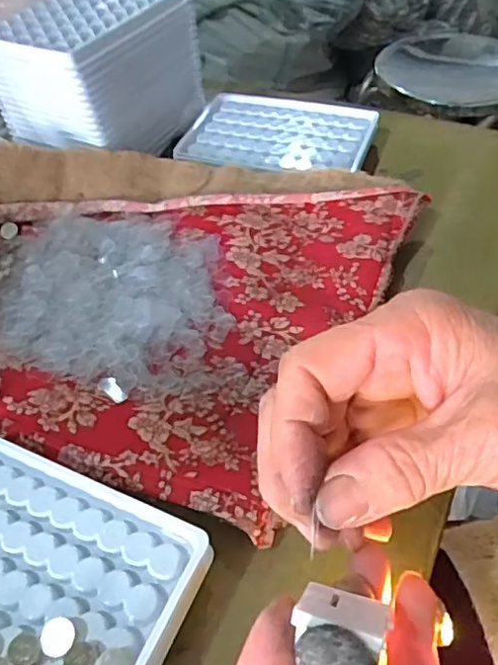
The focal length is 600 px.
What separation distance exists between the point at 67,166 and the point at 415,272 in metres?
0.235

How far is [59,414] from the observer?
0.954 ft

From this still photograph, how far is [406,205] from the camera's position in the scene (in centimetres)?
36.3

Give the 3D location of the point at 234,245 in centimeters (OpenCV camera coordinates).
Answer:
(-0.9, -5.2, 35.5)

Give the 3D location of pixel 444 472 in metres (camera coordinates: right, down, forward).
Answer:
(0.056, 0.040, 0.173)

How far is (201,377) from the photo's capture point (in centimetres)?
30.6

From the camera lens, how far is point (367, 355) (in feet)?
0.602

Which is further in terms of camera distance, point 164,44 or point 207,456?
point 164,44

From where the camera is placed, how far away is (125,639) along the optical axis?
0.209 m

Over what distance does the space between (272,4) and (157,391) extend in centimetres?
137.0

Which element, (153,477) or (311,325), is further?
(311,325)

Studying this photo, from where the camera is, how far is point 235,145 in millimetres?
433

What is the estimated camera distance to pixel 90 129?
1.282 ft

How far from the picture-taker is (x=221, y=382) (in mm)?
303

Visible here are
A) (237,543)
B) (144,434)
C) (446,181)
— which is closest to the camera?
(237,543)

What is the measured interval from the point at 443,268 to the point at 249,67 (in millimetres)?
1258

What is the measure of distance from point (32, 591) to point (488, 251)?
1.018ft

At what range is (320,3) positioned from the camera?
1362 millimetres

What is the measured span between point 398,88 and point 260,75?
0.527 metres

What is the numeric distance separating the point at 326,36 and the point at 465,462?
4.801 ft

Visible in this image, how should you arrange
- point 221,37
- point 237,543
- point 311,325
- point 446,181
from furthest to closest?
point 221,37, point 446,181, point 311,325, point 237,543

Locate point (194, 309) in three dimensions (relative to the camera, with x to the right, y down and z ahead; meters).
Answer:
(-0.030, -0.013, 0.331)

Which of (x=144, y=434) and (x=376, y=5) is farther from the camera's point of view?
(x=376, y=5)
